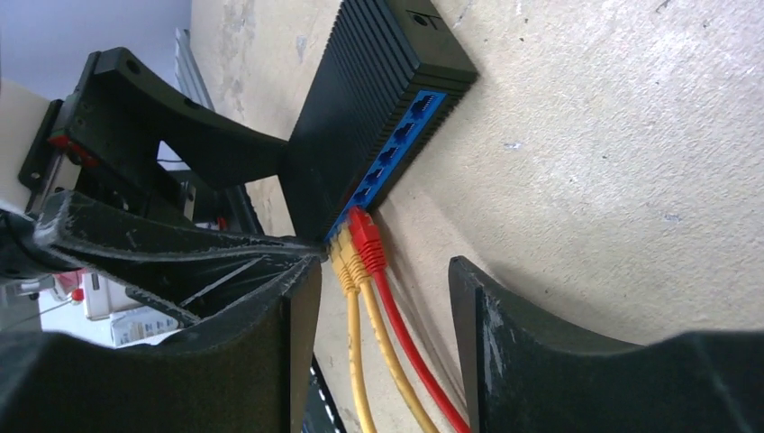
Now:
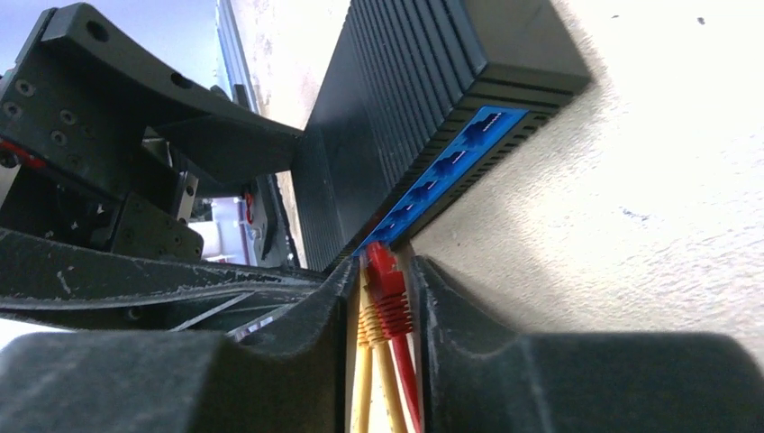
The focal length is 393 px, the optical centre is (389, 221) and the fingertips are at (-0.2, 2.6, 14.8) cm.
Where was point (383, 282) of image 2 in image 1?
[363, 233]
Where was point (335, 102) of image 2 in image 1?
[318, 108]
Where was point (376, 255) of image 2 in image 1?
[356, 215]
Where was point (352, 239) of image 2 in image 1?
[336, 206]
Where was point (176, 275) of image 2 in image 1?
[206, 240]
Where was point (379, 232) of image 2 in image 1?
[358, 195]
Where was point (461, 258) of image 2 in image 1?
[417, 207]
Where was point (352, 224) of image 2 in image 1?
[339, 191]
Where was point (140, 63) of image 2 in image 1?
[162, 90]
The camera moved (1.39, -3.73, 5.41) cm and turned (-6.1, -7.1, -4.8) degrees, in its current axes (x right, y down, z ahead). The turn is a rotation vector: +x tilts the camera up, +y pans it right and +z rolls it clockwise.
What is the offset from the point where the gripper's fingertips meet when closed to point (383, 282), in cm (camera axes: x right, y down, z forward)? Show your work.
Match in image 1: (363, 233)
Lens distortion: small
Without the rotation = (363, 233) rotated by (6.1, 7.1, 4.8) degrees = (413, 191)
Disparity in y = 191 − 282 = -91 px
Pixels from centre = 191 − 221 = -30 px
Depth = (focal length × move down − pixels from centre × move ahead) ÷ disparity = (393 × (-3.73) − (-30) × 5.41) ÷ (-91) = (-1465.89 − (-162.3)) ÷ (-91) = -1303.59 ÷ (-91) = 14.3 cm
Right of the camera = (x − centre x) × depth ÷ focal length = (383 − 389) × 14.3 ÷ 393 = -0.2 cm
Down from the camera = (y − centre y) × depth ÷ focal length = (282 − 221) × 14.3 ÷ 393 = 2.2 cm
From the fingertips = (right, down, depth) − fingertips = (-0.2, 2.2, 14.3) − (-0.2, 2.6, 14.8) = (0.0, -0.4, -0.5) cm
Between the fingers? yes
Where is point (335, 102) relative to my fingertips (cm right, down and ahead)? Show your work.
Match in image 1: (318, 108)
Lens distortion: small
Without the rotation = (318, 108) rotated by (6.1, 7.1, 4.8) degrees = (377, 59)
Disparity in y = 59 − 102 = -43 px
Pixels from centre = 59 − 221 = -162 px
Depth = (focal length × move down − pixels from centre × move ahead) ÷ disparity = (393 × (-3.73) − (-162) × 5.41) ÷ (-43) = (-1465.89 − (-876.42)) ÷ (-43) = -589.47 ÷ (-43) = 13.7 cm
Right of the camera = (x − centre x) × depth ÷ focal length = (335 − 389) × 13.7 ÷ 393 = -1.9 cm
Down from the camera = (y − centre y) × depth ÷ focal length = (102 − 221) × 13.7 ÷ 393 = -4.1 cm
From the fingertips = (right, down, depth) − fingertips = (-1.9, -4.1, 13.7) − (-0.2, 2.6, 14.8) = (-1.7, -6.7, -1.1) cm
Between the fingers? no
